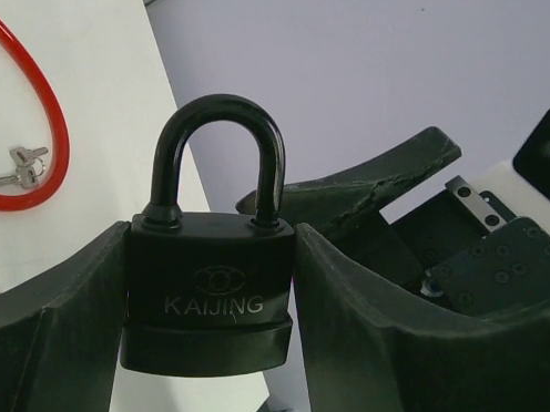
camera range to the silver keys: 362 mm.
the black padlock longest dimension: 88 mm.
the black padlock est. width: 51 mm.
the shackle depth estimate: 715 mm.
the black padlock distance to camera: 132 mm.
